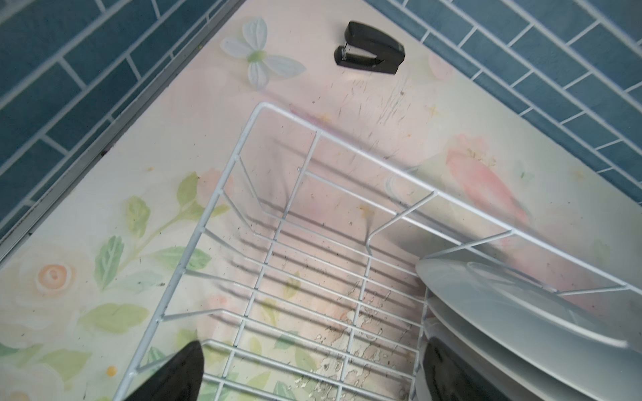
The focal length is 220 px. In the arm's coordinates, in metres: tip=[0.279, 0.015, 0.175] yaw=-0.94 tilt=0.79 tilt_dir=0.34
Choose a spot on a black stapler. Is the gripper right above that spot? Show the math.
Black stapler: at (366, 38)
Going straight down, the gripper lands at: (268, 312)
Offset right in the picture ≈ 0.114 m
Offset up in the picture ≈ 0.338 m
Picture right, in the arm's axes = (cos(yaw), sin(yaw)) = (cos(-0.94), sin(-0.94)) = (0.590, -0.808)
Picture up, in the arm's axes = (-sin(yaw), cos(yaw)) = (0.808, 0.590)
Move = offset right × picture right + offset up × picture up = 0.114 × (0.590, -0.808) + 0.338 × (0.808, 0.590) = (0.340, 0.107) m
Target = tip + move = (0.279, 0.015) + (0.340, 0.107) = (0.619, 0.122) m
Distance to move = √(0.340² + 0.107²) = 0.356 m
Lined up (within 0.02 m)? 0.356 ≥ 0.02, so no
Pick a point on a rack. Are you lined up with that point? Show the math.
Rack: at (380, 266)
Going straight down, the gripper lands at: (268, 312)
Offset right in the picture ≈ 0.139 m
Offset up in the picture ≈ 0.048 m
Picture right, in the arm's axes = (cos(yaw), sin(yaw)) = (cos(-0.94), sin(-0.94)) = (0.590, -0.808)
Picture up, in the arm's axes = (-sin(yaw), cos(yaw)) = (0.808, 0.590)
Move = offset right × picture right + offset up × picture up = 0.139 × (0.590, -0.808) + 0.048 × (0.808, 0.590) = (0.121, -0.084) m
Target = tip + move = (0.279, 0.015) + (0.121, -0.084) = (0.400, -0.069) m
Distance to move = √(0.121² + (-0.084)²) = 0.147 m
Lined up (within 0.02 m)? 0.147 ≥ 0.02, so no
